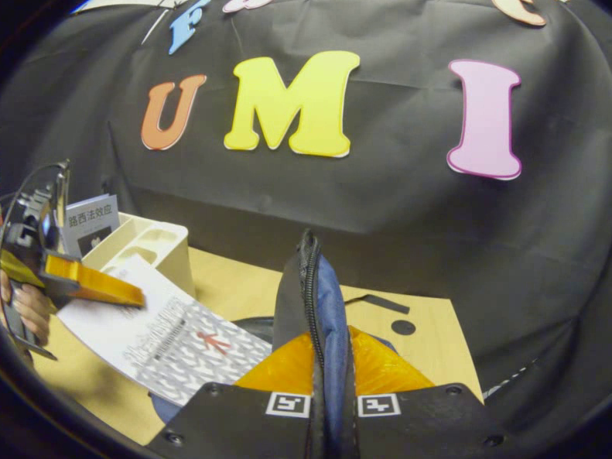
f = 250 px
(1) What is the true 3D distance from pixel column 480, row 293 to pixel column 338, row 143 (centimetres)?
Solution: approx. 53.6 centimetres
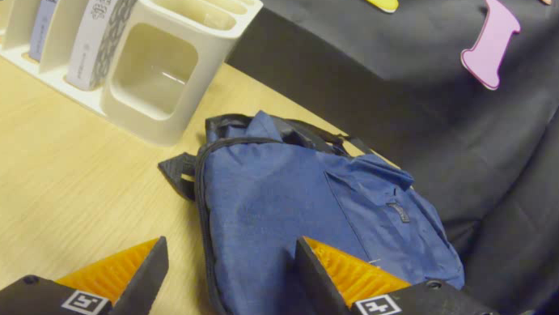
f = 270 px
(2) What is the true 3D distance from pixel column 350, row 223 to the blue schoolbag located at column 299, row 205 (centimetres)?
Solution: approx. 6.8 centimetres
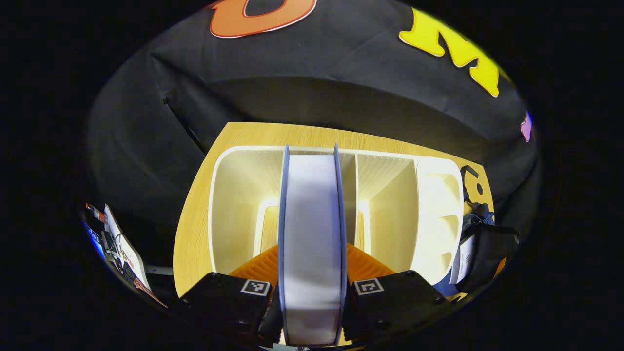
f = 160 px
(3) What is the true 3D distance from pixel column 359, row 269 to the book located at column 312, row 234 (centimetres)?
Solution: approx. 4.6 centimetres
